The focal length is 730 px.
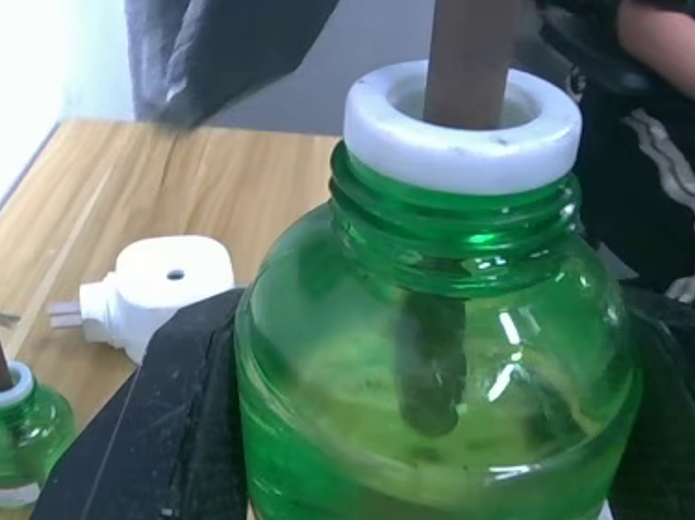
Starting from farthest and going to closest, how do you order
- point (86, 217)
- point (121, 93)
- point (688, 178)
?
point (688, 178) > point (121, 93) > point (86, 217)

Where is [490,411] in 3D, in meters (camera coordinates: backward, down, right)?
(-0.066, 0.014, 0.013)

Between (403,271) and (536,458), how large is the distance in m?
0.021

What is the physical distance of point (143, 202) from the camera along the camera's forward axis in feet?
1.486

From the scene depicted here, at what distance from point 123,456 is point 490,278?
0.116ft

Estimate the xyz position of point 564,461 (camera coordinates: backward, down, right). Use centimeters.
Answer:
(-6.8, 1.9, 2.0)

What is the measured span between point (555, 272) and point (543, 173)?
0.43 inches

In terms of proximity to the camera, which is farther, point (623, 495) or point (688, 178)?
point (688, 178)

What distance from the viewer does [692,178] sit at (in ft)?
2.979

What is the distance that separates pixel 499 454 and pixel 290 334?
2.2 cm

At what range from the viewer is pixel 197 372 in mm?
72

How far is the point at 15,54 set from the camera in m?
0.457

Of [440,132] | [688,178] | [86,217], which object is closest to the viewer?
[440,132]

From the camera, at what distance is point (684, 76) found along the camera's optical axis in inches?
33.87

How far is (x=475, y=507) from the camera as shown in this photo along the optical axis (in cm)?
6.7

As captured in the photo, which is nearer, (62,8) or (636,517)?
(636,517)

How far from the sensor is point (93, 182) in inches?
18.41

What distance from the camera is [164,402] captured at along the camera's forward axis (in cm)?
6.8

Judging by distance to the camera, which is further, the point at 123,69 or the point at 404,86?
the point at 123,69

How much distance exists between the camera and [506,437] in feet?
0.218

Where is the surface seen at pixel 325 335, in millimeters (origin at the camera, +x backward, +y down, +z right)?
(-69, 7, -2)
